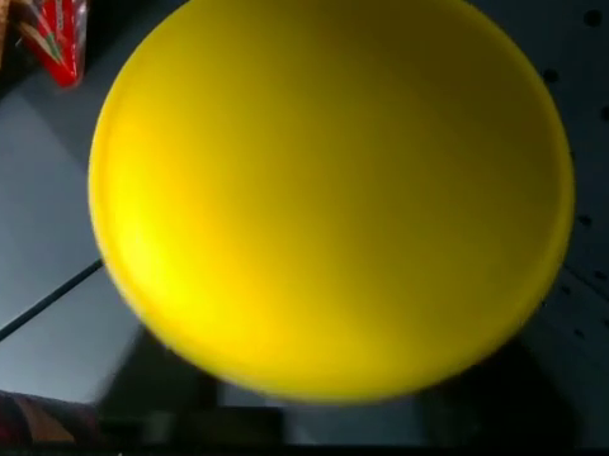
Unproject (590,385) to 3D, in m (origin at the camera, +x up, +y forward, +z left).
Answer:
(-0.091, 0.251, -0.164)

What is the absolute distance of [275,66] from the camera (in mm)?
68

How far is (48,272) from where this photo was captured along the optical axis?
0.901 ft

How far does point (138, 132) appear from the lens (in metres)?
0.065

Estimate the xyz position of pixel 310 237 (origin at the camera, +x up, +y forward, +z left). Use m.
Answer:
(-0.001, 0.062, -0.001)

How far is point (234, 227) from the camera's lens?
61mm

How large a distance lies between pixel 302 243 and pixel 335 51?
0.033 m

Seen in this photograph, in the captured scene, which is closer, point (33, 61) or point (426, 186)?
point (426, 186)

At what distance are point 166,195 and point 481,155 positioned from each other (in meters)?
0.049

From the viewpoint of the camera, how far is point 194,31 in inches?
2.74

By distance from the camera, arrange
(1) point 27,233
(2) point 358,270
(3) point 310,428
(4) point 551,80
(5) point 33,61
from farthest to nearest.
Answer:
(5) point 33,61 → (1) point 27,233 → (3) point 310,428 → (4) point 551,80 → (2) point 358,270

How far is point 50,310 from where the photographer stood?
0.862 feet

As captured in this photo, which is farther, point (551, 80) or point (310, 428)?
point (310, 428)

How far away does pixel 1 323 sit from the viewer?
0.847ft

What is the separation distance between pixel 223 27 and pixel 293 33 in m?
0.012

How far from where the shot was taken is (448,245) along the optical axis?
0.063 metres

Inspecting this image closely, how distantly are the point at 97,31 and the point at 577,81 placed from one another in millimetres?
384

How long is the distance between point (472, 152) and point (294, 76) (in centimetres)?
3.1

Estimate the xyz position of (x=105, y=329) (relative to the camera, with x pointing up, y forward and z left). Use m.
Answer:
(-0.066, 0.259, 0.127)

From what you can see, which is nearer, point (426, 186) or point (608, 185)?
point (426, 186)

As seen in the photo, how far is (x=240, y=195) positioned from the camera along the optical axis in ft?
0.205

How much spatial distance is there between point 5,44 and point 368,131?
37.8 cm

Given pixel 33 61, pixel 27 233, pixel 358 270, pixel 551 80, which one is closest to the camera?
pixel 358 270
